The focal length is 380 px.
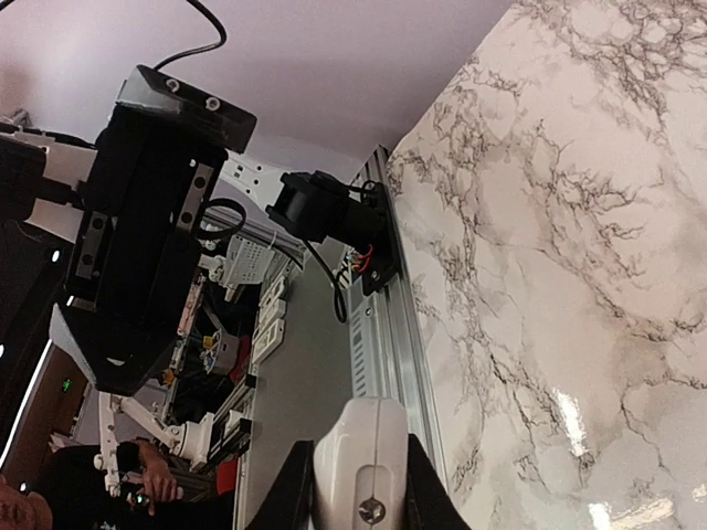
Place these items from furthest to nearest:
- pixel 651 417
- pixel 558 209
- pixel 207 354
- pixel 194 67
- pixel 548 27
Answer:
pixel 207 354
pixel 194 67
pixel 548 27
pixel 558 209
pixel 651 417

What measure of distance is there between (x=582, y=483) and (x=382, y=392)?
0.240 metres

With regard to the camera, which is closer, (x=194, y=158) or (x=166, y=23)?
(x=194, y=158)

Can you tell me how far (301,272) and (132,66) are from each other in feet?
1.742

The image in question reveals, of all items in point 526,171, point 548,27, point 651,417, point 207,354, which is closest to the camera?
point 651,417

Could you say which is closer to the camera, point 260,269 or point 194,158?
point 194,158

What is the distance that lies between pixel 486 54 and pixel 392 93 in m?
0.182

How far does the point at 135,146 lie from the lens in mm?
157

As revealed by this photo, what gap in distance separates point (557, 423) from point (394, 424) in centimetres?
19.9

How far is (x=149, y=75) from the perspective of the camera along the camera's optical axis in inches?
5.34

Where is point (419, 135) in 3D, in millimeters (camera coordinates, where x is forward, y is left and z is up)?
(552, -113, 194)

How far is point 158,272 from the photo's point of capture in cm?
17.6

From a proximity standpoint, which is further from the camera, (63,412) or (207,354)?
(63,412)

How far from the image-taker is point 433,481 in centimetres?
7.1

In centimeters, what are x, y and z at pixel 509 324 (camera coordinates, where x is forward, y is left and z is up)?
(27.9, -13.0, -4.9)

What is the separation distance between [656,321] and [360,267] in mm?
387

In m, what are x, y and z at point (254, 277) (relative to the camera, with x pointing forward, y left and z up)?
(1.075, 0.259, -0.044)

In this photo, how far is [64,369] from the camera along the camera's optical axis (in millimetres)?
3856

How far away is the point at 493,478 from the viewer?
22.8 cm

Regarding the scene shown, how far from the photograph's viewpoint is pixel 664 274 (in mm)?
175

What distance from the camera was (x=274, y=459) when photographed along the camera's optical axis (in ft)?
1.843

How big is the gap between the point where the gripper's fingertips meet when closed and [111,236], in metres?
0.159

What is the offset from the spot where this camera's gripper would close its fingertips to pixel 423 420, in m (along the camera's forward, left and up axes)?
(0.225, -0.069, -0.091)

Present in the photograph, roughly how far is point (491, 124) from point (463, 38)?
23.8cm

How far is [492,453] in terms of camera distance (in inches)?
9.45

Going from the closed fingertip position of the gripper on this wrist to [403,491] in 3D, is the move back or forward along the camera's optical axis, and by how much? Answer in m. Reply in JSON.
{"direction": "back", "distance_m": 0.029}

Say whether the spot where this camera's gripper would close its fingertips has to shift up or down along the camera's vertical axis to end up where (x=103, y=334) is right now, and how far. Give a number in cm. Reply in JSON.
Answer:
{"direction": "up", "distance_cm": 2.0}
